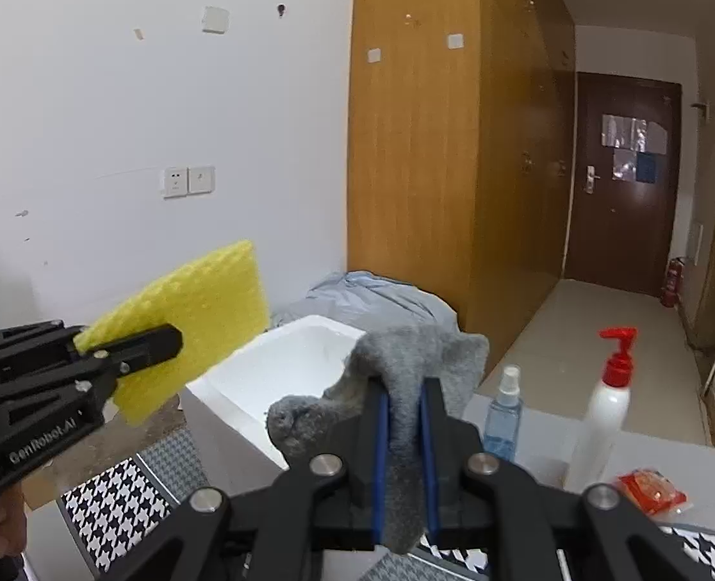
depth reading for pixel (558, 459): 390 mm
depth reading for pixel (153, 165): 980 mm
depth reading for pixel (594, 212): 3112 mm
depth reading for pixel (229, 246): 202 mm
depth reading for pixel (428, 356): 118 mm
